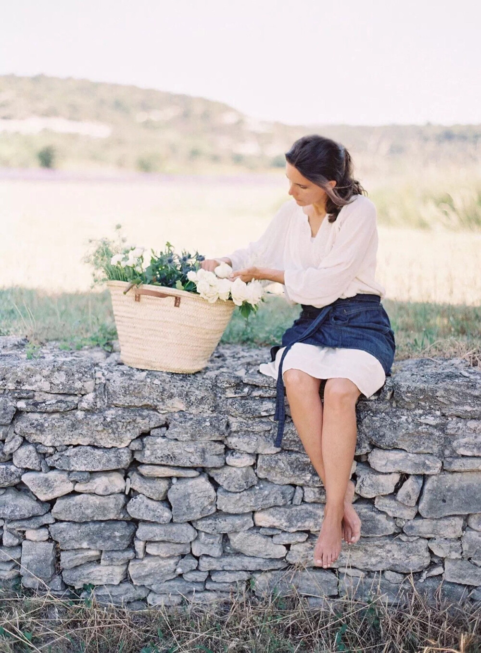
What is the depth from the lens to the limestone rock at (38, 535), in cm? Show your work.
Opposite edges: (25, 536), (49, 533)
Actual size across the line of sight ≈ 11.5 cm
Apparent size = √((49 - 25)² + (536 - 533)²) = 24 px
Focal length ≈ 560 px
Distance = focal length × actual size / apparent size = 560 × 11.5 / 24 = 268.3 cm
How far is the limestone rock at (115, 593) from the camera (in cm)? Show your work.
Opposite edges: (81, 597), (149, 590)
Actual size across the line of sight ≈ 32.9 cm
Apparent size = √((149 - 81)² + (597 - 590)²) = 68 px
Distance = focal length × actual size / apparent size = 560 × 32.9 / 68 = 270.9 cm
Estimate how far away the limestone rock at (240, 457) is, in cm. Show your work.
Opposite edges: (225, 457), (254, 462)
Actual size across the line of sight ≈ 13.8 cm
Apparent size = √((254 - 225)² + (462 - 457)²) = 29 px
Distance = focal length × actual size / apparent size = 560 × 13.8 / 29 = 266.5 cm
